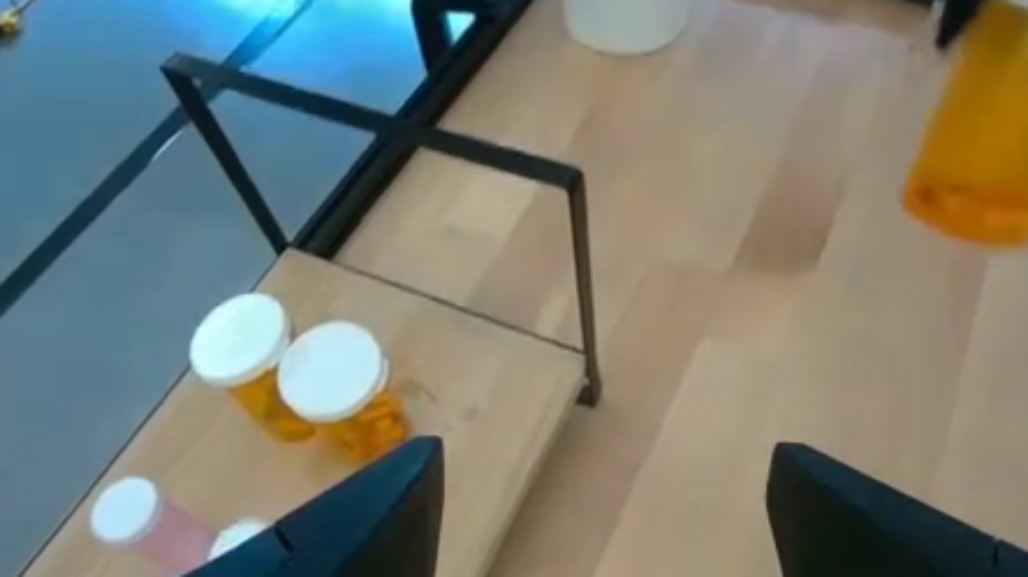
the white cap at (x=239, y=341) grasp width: 4.5cm
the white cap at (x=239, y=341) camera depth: 32.7cm
